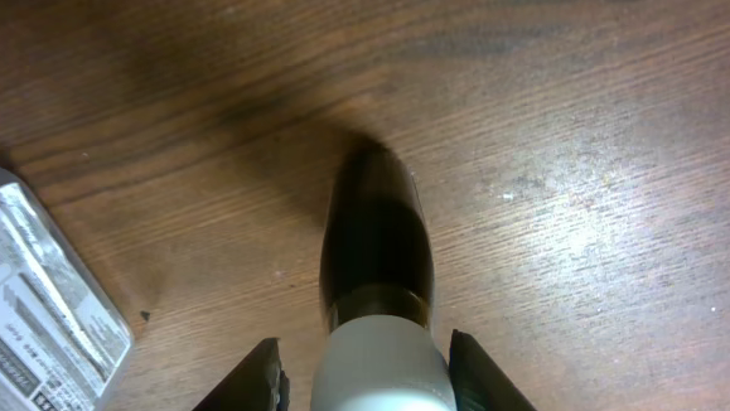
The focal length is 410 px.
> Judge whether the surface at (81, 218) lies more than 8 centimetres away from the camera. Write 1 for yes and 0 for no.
1
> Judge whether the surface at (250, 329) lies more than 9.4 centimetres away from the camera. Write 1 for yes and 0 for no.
1
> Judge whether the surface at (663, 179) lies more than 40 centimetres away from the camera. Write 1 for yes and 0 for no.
0
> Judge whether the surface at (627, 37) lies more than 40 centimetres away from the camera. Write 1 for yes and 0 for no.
0
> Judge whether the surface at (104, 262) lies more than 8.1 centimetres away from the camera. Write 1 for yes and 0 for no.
1
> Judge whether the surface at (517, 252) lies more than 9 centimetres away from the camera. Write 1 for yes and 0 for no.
1
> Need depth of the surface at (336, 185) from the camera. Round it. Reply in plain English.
From the lens, the surface at (336, 185) is about 16 centimetres away.
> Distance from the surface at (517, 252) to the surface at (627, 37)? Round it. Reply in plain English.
The straight-line distance between the surface at (627, 37) and the surface at (517, 252) is 10 centimetres.
